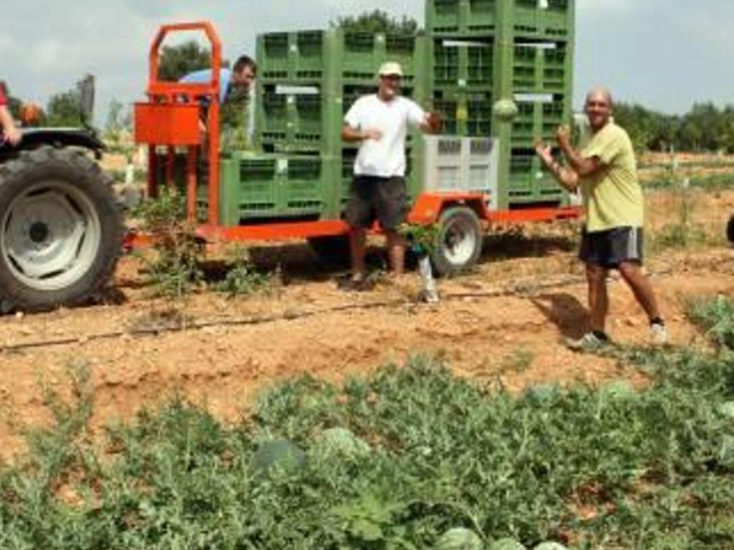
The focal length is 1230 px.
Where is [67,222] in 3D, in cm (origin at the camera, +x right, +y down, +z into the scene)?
(-208, -37, 848)

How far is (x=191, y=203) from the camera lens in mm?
9548

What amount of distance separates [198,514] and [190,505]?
0.09m

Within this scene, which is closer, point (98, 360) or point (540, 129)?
point (98, 360)

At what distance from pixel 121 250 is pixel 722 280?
16.4ft

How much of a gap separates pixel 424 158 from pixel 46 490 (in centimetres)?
629

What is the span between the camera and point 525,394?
627 centimetres

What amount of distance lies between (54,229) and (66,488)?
144 inches

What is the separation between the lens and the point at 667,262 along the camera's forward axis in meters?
11.4

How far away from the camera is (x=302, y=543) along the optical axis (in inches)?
164

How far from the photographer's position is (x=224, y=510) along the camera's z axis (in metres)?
4.47

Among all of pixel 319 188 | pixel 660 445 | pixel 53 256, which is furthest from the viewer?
pixel 319 188

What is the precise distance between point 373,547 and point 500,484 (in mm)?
791

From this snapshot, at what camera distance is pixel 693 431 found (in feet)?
18.6

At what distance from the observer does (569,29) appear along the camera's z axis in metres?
11.5

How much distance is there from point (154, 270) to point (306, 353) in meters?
1.93

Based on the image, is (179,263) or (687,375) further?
(179,263)

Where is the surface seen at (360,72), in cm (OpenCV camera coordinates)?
(-5, -169, 1028)

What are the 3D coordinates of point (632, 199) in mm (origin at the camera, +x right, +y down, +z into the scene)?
(1690, -484, 7911)

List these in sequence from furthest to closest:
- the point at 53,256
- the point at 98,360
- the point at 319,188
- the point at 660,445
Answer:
the point at 319,188 > the point at 53,256 > the point at 98,360 > the point at 660,445

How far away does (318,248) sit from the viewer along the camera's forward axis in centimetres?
1129

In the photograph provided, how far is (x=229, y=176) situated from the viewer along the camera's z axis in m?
9.43

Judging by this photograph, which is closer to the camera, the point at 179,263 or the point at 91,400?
the point at 91,400
